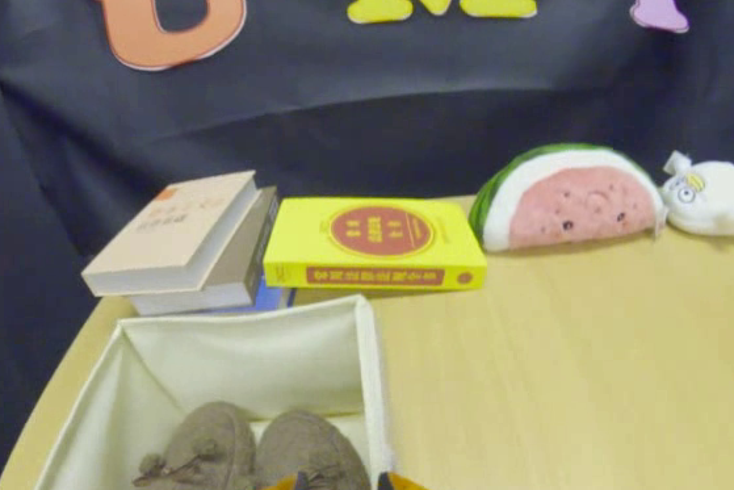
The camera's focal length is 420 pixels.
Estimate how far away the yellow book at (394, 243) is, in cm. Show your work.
Physical size ≈ 26.3 cm
Edge pixels: (270, 241), (478, 246)
Size in the image = √((478 - 270)² + (246 - 241)²) = 208 px
Depth = focal length × physical size / size in the image = 420 × 26.3 / 208 = 53.1 cm
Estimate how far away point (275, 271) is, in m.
0.49
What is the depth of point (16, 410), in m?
0.68
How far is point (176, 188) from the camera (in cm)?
65.4
